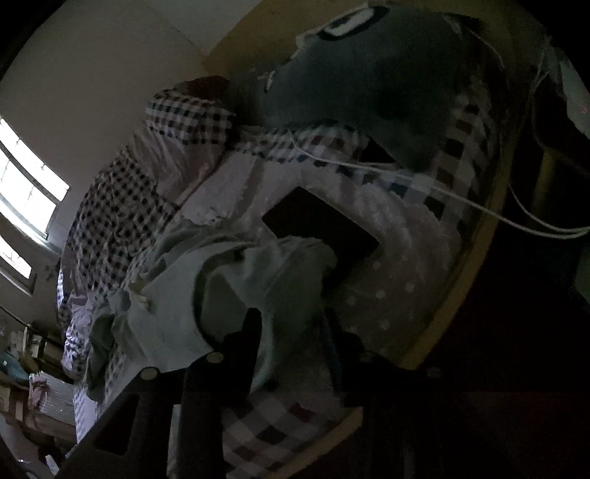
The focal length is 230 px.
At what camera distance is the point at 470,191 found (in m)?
0.196

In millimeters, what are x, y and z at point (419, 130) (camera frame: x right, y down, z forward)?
(153, -149, 207)

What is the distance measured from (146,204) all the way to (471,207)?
0.913 metres

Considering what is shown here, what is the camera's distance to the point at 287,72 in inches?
14.07

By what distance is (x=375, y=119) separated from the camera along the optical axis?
9.11 inches

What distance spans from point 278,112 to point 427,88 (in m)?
0.383

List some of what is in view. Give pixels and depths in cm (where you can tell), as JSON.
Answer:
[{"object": "large teal cushion", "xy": [369, 74], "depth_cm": 19.6}, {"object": "white cable", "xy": [501, 219]}, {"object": "dark flat rectangle", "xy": [321, 225], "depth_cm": 26.2}, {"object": "checked quilt", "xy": [122, 206], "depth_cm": 74.2}]

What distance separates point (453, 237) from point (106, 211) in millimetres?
1143

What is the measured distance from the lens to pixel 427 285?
19.4 cm

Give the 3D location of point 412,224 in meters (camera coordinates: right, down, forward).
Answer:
(0.126, -0.033, 0.211)

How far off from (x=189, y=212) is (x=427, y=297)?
577 millimetres

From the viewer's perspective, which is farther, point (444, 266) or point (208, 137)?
point (208, 137)

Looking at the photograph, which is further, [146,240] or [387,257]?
[146,240]

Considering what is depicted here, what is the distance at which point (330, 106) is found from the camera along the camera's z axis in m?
0.292

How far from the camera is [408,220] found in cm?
21.4

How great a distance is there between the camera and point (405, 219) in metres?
0.217

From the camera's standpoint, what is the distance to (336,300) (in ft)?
0.719

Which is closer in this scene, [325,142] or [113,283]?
[325,142]
